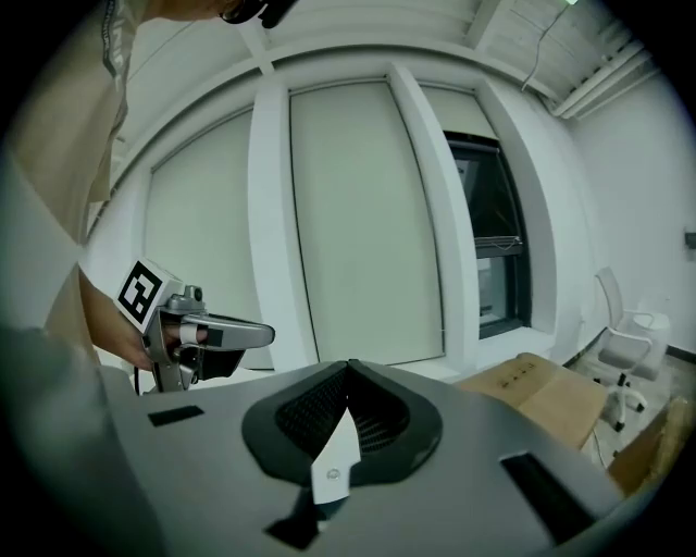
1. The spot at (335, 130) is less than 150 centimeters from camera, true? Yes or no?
yes
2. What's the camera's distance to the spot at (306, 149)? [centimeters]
88.2 centimeters
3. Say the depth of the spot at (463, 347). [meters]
0.687 meters
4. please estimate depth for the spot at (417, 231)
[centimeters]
86.3 centimeters
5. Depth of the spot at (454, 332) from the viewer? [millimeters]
764 millimeters
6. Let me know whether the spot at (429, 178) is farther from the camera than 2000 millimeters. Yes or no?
no
